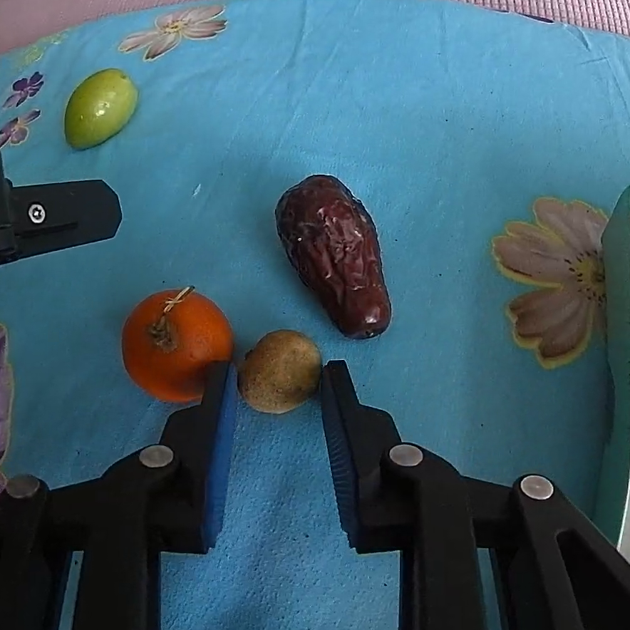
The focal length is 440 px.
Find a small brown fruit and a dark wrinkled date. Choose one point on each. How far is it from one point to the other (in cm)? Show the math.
Small brown fruit: at (277, 378), depth ≈ 11.9 cm
Dark wrinkled date: at (329, 236), depth ≈ 13.1 cm
Offset in the image plane ≈ 4.3 cm
Depth offset = 13.1 - 11.9 = 1.2 cm
Straight-line distance = √(offset in the image plane² + depth offset²) = √(4.3² + 1.2²) = 4.5 cm
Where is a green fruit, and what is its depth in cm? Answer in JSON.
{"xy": [99, 107], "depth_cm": 22.0}
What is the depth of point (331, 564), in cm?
9.7
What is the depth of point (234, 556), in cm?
10.3
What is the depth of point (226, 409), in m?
0.10
